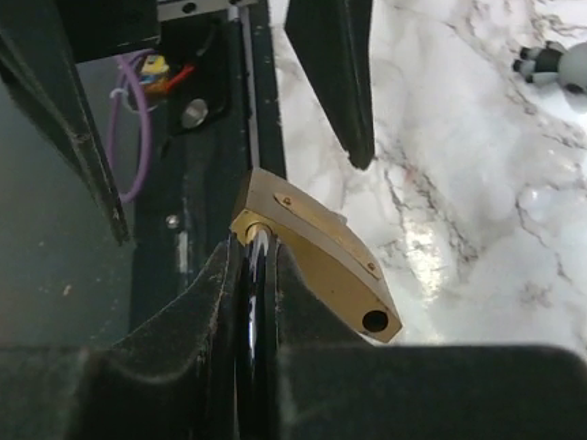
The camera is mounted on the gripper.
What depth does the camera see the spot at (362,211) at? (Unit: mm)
About 358 millimetres.
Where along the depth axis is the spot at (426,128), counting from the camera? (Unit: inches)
That's 13.8 inches.
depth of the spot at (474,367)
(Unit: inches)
1.3 inches from the camera.
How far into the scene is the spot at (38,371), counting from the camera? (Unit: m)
0.034 metres.
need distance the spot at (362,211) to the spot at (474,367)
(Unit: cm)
Estimated: 32.6 centimetres.
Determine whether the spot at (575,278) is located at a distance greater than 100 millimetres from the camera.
yes
